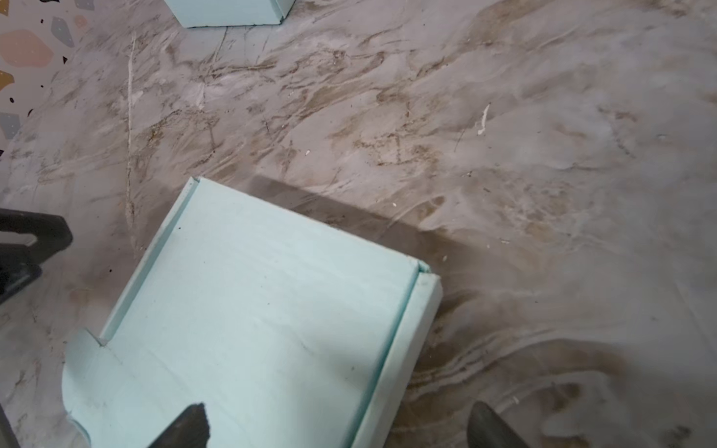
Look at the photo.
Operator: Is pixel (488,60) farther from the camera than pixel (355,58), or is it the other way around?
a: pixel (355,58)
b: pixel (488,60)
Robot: a
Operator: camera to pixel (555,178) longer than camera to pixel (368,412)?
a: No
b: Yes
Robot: b
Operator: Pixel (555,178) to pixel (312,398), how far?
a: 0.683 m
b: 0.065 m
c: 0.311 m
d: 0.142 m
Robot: d
